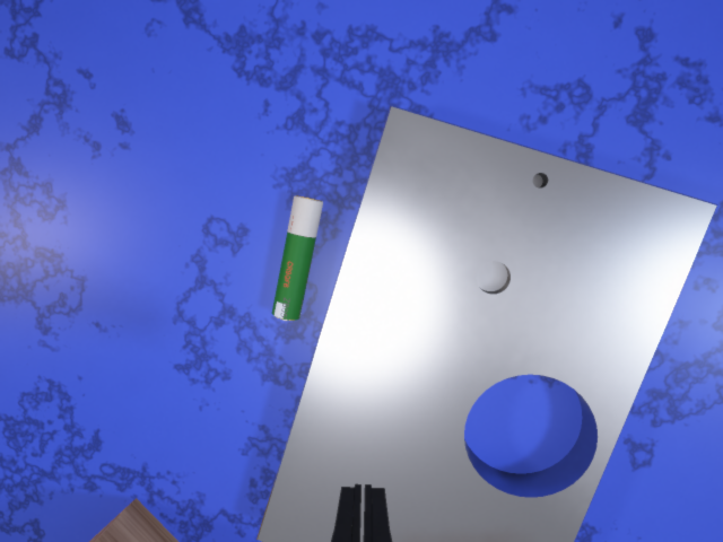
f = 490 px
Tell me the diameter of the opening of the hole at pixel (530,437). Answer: approximately 44 millimeters
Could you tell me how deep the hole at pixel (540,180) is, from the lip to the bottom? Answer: approximately 7 millimeters
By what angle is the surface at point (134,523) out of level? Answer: approximately 90°
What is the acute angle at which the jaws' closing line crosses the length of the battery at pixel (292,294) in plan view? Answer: approximately 79°
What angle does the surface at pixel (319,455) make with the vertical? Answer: approximately 90°
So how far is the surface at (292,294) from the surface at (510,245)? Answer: approximately 76 millimeters
